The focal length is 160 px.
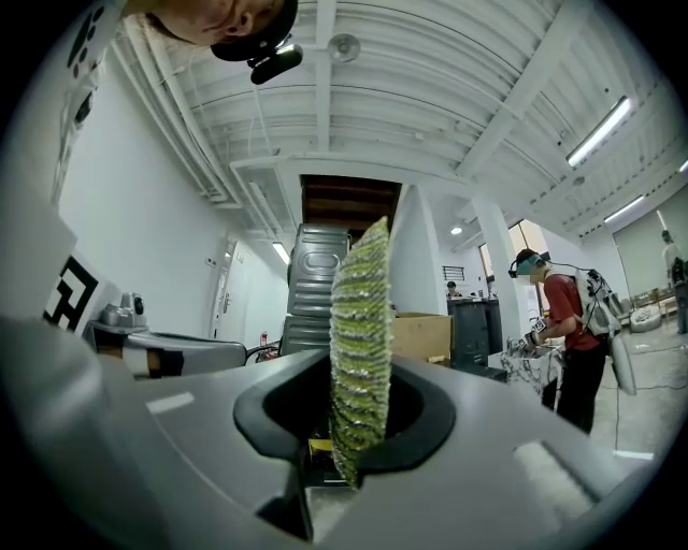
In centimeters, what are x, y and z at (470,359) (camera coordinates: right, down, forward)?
(116.1, 85.7, 119.9)

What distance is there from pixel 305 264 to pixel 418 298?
1196 mm

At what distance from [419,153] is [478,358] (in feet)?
7.420

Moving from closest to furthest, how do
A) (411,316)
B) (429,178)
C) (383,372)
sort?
(383,372) < (411,316) < (429,178)

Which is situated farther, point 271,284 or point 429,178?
point 271,284

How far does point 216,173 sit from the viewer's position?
1354 millimetres

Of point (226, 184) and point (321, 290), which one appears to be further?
point (226, 184)

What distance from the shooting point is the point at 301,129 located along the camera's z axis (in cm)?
130.4

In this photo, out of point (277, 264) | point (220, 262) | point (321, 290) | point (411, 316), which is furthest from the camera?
point (277, 264)

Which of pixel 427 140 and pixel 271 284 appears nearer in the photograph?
pixel 427 140

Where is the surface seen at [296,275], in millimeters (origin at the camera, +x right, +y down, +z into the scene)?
(-418, 55, 1288)

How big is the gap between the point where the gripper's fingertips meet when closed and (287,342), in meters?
1.224

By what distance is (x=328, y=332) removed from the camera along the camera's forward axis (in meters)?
1.182

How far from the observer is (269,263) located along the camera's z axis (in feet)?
12.007

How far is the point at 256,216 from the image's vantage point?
232.8 centimetres

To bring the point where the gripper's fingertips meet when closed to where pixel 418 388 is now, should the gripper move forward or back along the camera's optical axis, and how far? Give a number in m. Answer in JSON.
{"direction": "back", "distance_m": 0.056}

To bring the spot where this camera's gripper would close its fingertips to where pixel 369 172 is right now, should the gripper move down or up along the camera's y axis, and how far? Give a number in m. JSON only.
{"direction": "up", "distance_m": 1.090}

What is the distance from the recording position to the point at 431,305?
4.542 ft

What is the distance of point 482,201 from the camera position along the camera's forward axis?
5.238 ft

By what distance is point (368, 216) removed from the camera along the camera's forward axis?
2168mm

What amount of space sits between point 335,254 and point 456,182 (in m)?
1.655

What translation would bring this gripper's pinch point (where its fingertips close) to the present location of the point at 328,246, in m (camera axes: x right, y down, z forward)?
(-0.158, -0.248, 1.291)

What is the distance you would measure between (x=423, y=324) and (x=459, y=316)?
68.7 cm

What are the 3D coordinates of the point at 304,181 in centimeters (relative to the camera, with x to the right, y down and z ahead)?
(-52.1, -107.5, 181.1)

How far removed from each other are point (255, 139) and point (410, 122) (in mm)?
1602

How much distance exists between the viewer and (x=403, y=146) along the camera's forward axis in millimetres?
1479

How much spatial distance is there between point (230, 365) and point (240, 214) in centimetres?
295.7
